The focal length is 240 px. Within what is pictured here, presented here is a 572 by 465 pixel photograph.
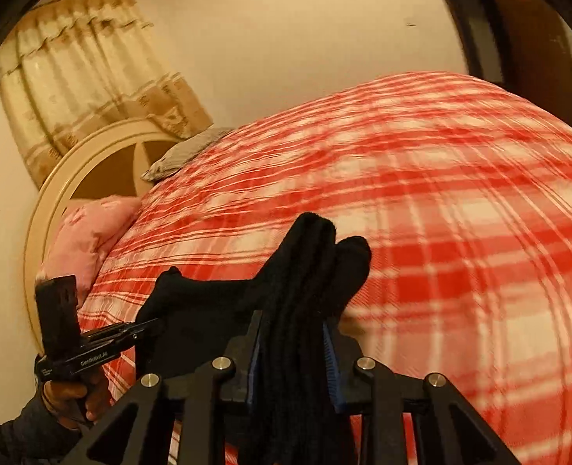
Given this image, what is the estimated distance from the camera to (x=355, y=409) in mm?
57

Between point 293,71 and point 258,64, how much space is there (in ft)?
1.085

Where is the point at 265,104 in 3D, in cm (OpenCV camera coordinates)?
(-20.0, -122.5, 204.5)

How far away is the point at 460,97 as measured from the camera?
510 millimetres

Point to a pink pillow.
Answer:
[89,236]

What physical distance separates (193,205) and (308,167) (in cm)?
33.2

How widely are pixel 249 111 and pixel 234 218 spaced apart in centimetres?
203.5

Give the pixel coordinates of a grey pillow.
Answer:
(187, 154)

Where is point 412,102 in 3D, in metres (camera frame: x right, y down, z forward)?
(0.390, -0.420, 0.597)

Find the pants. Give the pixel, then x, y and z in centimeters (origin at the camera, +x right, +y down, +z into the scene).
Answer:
[311,267], at (1.5, 2.0, 13.7)

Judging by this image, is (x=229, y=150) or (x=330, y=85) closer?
(x=229, y=150)

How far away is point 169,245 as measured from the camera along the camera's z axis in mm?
503

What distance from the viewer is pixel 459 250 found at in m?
0.186

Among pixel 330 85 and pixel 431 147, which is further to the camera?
pixel 330 85

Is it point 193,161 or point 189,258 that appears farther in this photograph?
point 193,161

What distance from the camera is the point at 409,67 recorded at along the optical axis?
1.547 metres

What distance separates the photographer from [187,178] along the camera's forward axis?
0.941 meters

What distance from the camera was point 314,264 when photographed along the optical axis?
0.138m

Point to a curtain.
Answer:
(85,75)

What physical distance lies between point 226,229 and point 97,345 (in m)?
0.309

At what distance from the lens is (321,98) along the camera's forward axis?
1225mm
